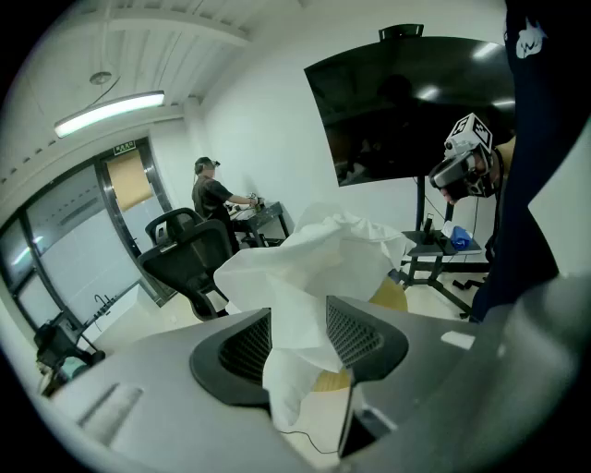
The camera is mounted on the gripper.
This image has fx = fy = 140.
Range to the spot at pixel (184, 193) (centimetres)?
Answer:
180.3 cm
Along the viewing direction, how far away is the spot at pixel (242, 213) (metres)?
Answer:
1.640 m
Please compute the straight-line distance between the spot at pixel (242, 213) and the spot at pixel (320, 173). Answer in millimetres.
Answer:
1037 mm
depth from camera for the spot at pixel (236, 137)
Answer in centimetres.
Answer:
147.2 cm
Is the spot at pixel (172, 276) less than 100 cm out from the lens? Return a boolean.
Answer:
True
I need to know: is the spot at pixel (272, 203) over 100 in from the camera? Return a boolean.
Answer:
False
